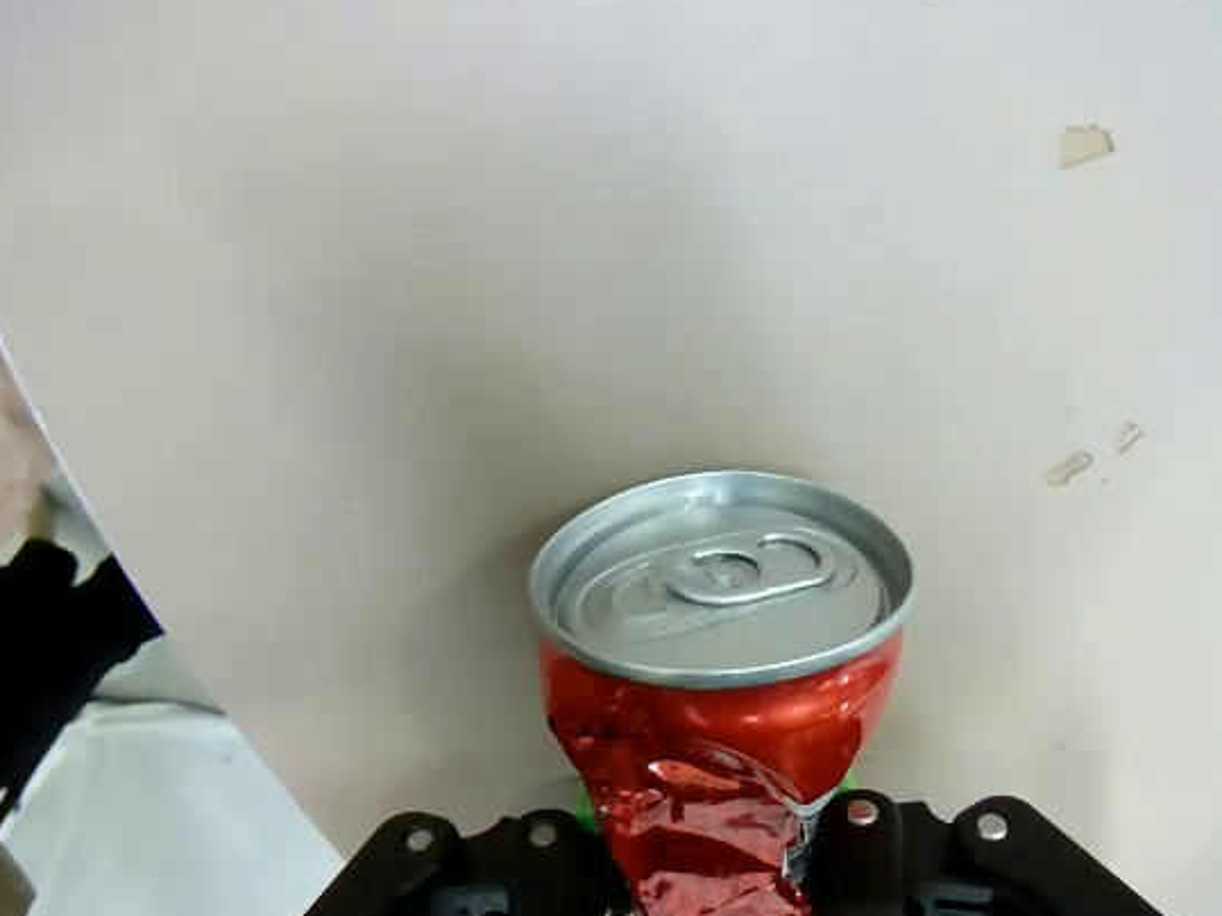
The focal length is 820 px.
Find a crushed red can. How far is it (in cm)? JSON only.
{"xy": [728, 735], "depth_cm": 10.6}
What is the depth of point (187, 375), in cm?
12.5
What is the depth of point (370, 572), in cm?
14.0
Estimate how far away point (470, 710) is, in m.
0.153
